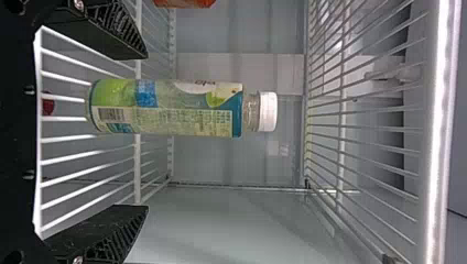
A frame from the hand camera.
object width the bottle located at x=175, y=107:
5.0 centimeters
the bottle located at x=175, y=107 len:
17.8 centimeters
